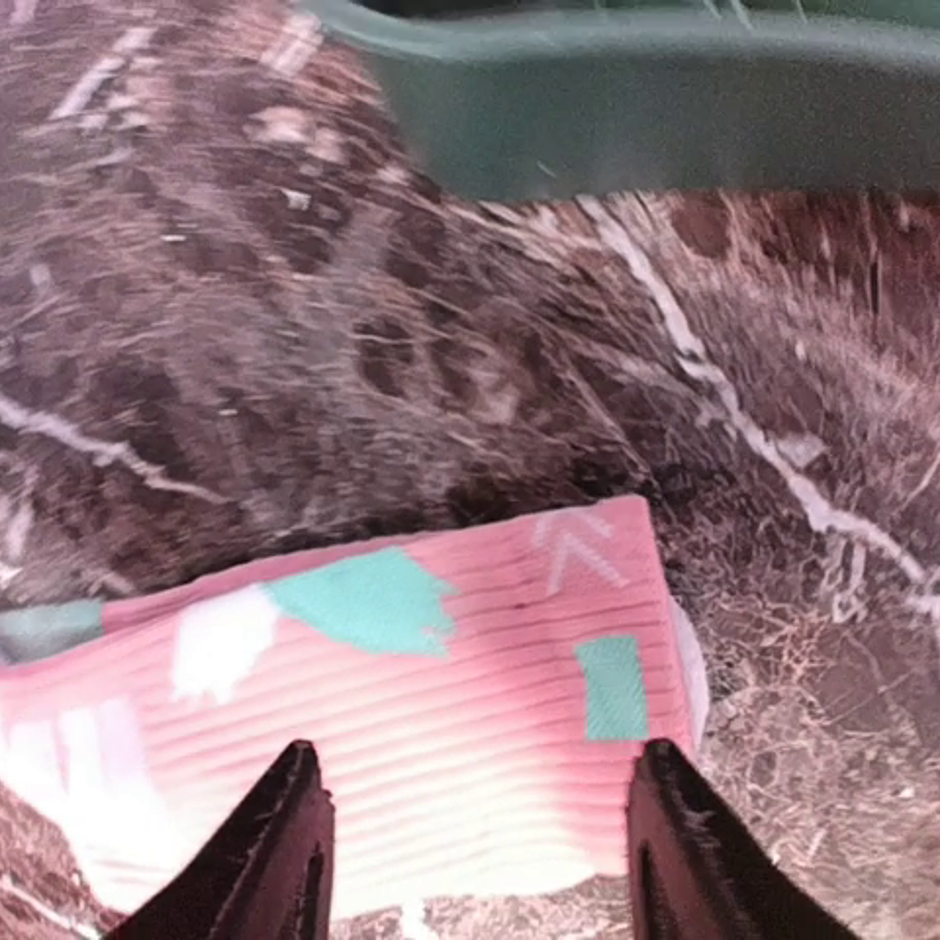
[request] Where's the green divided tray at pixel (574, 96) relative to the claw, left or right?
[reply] right
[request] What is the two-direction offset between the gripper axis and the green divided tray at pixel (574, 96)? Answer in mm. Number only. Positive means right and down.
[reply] (14, -99)
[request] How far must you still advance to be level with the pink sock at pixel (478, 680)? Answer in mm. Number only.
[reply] 40
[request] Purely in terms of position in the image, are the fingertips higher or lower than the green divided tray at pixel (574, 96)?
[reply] lower
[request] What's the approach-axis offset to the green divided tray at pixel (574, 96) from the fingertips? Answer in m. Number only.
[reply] 0.04
